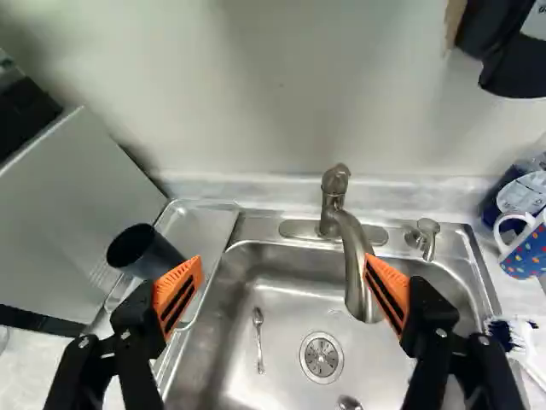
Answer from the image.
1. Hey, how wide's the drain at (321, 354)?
11.4 centimeters
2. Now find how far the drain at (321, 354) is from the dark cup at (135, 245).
52.3 centimeters
